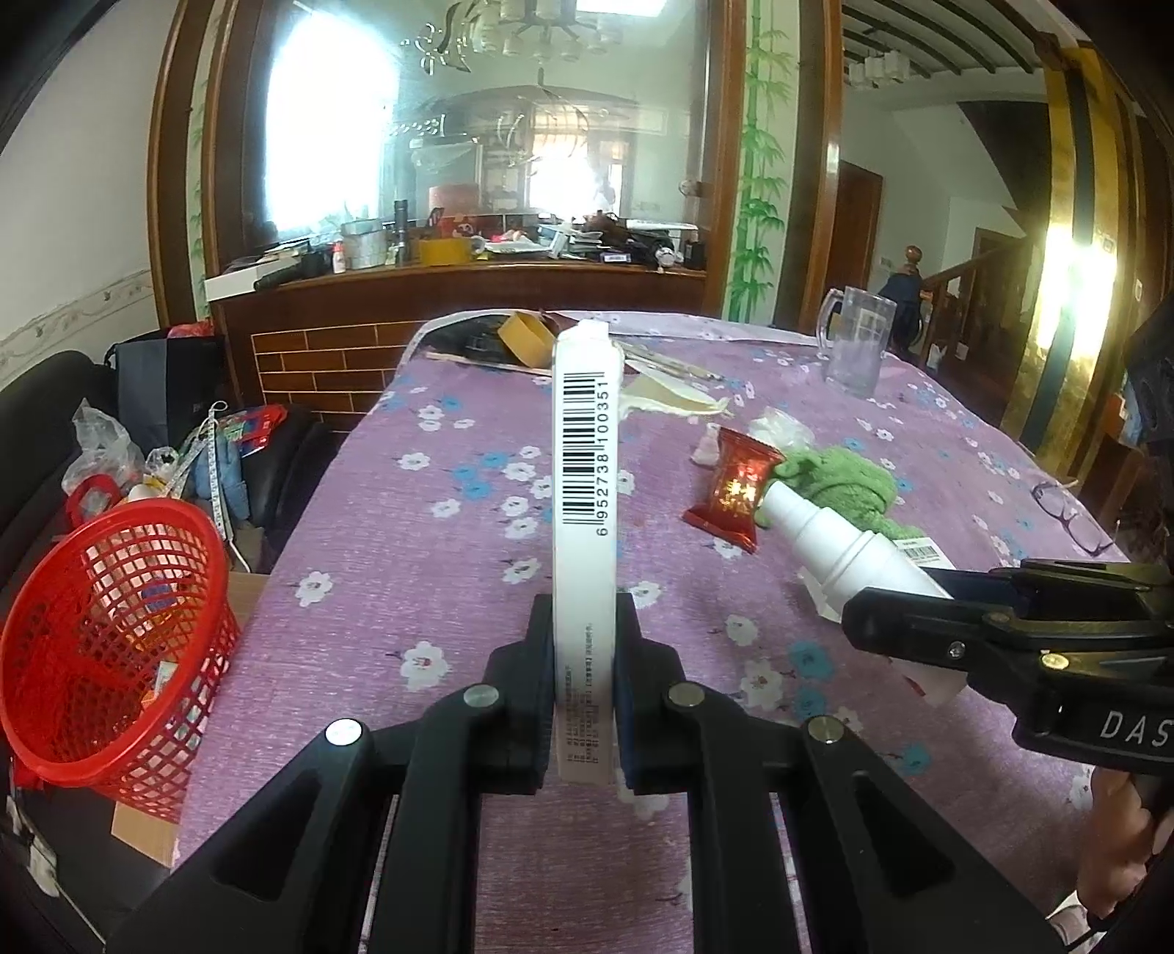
Q: Set the gripper width for the flattened white medicine carton: how wide is it?
A: 1.4 cm
Q: In this picture, how far from the camera is the flattened white medicine carton?
A: 9.6 cm
Q: Find the distance between the purple floral tablecloth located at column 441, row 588 and the camera.
A: 22.7 cm
